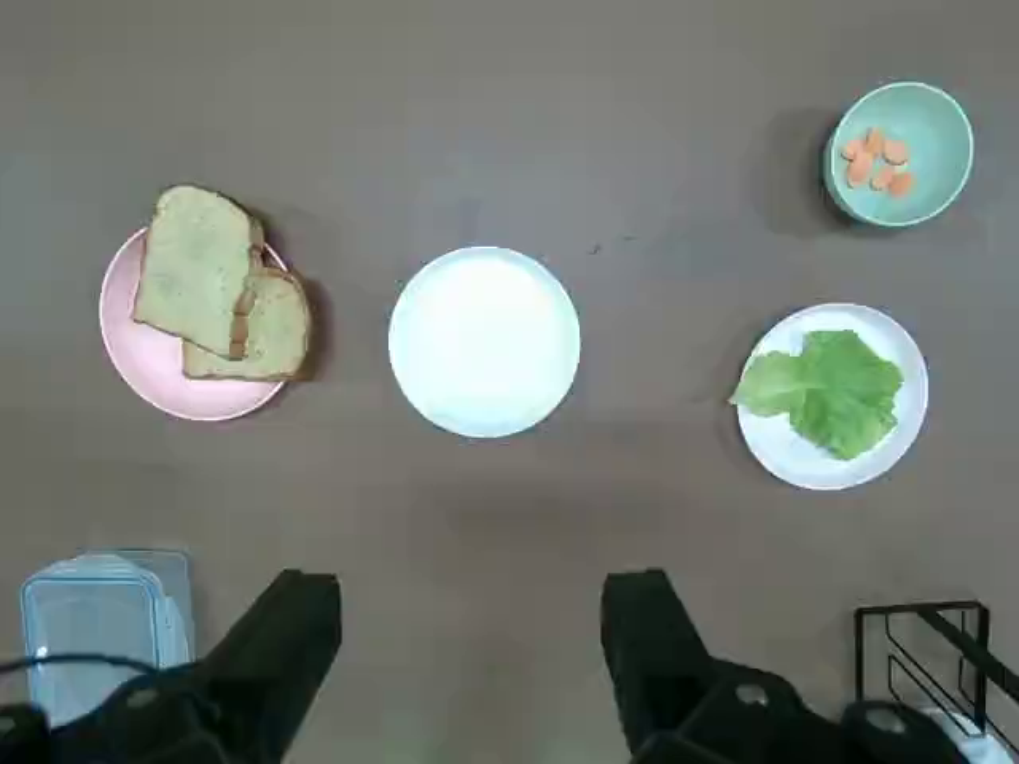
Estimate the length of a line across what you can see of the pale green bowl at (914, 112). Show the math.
True span ≈ 12.0 cm
Edge pixels: (839, 124), (961, 185)
Span in the image = sqrt((961 - 839)^2 + (185 - 124)^2) = 136 px
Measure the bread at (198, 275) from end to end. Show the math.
True span ≈ 13.5 cm
Edge pixels: (185, 338), (216, 195)
Span in the image = sqrt((216 - 185)^2 + (338 - 195)^2) = 146 px
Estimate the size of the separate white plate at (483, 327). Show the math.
True span ≈ 18.5 cm
Edge pixels: (389, 342), (580, 342)
Span in the image = 580 - 389 = 191 px
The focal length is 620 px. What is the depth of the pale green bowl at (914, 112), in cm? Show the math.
Depth = focal length * true span / span in the image = 620 * 12.0 / 136 = 54.7 cm
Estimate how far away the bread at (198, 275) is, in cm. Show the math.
Depth = focal length * true span / span in the image = 620 * 13.5 / 146 = 57.3 cm
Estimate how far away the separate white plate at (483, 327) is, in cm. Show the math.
Depth = focal length * true span / span in the image = 620 * 18.5 / 191 = 60.1 cm
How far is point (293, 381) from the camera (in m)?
0.623
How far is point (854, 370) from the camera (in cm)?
59.5
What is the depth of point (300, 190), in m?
0.597
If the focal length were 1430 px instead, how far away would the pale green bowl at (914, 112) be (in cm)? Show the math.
Depth = focal length * true span / span in the image = 1430 * 12.0 / 136 = 126.2 cm
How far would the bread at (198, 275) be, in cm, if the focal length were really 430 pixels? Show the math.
Depth = focal length * true span / span in the image = 430 * 13.5 / 146 = 39.8 cm
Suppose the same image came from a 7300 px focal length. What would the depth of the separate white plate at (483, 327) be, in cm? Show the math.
Depth = focal length * true span / span in the image = 7300 * 18.5 / 191 = 707.1 cm
